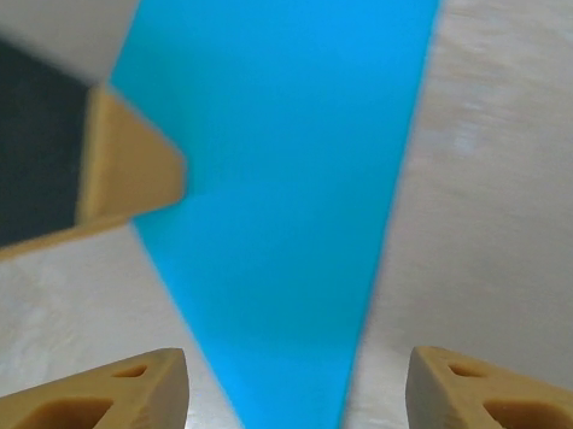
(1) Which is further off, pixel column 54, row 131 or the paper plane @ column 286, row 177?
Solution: I think the paper plane @ column 286, row 177.
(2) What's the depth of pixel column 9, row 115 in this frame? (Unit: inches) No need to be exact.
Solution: About 4 inches from the camera.
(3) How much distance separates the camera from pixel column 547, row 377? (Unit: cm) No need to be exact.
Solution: It's roughly 14 centimeters from the lens.
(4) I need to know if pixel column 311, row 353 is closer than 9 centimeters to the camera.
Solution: nope
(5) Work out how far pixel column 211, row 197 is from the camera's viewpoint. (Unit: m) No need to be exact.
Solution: Roughly 0.18 meters from the viewpoint.
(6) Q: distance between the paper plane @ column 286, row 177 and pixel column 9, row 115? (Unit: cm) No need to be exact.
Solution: The distance is about 9 centimeters.
